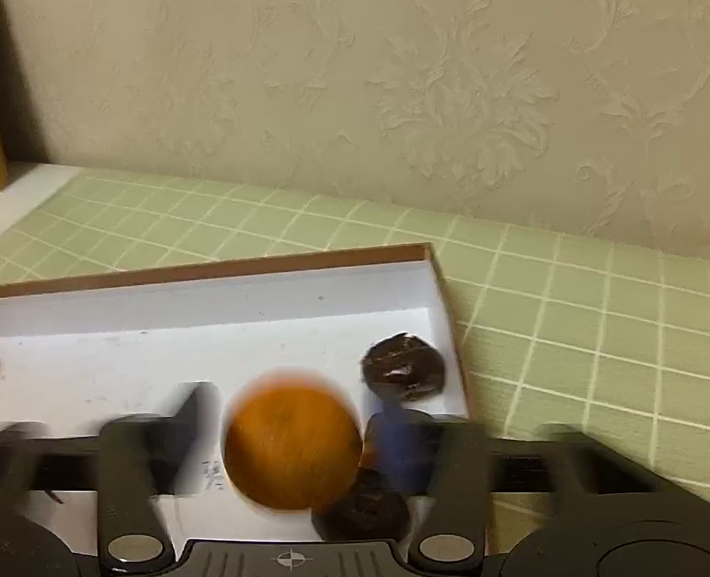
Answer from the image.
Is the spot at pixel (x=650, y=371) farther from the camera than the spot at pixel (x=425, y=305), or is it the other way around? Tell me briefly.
The spot at pixel (x=425, y=305) is deeper.
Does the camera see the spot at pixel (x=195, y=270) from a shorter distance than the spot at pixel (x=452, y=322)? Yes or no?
no
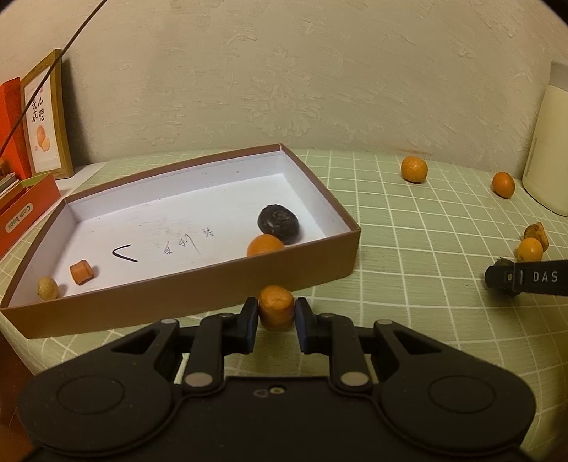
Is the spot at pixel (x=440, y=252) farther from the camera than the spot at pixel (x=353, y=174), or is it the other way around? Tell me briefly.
The spot at pixel (x=353, y=174) is deeper.
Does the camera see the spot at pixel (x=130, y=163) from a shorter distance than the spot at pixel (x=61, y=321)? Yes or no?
no
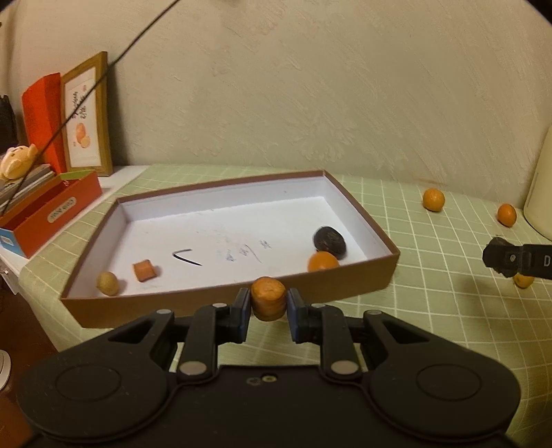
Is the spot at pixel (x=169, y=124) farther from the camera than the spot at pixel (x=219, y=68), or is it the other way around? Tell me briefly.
The spot at pixel (x=169, y=124) is deeper.
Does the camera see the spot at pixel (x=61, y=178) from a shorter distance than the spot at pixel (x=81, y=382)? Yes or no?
no
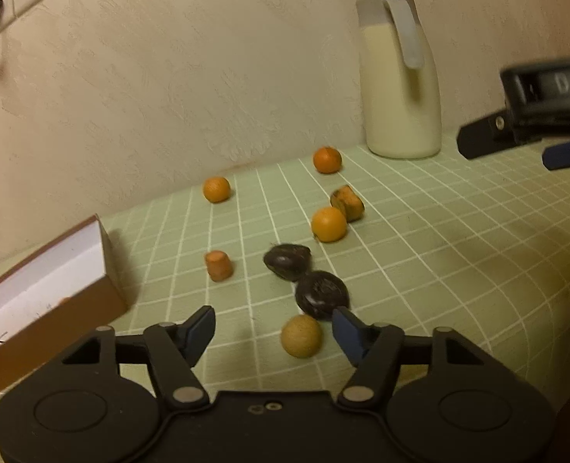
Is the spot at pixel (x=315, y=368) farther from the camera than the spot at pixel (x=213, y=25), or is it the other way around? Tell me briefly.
The spot at pixel (x=213, y=25) is deeper.
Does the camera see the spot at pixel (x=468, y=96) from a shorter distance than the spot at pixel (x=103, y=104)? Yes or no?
no
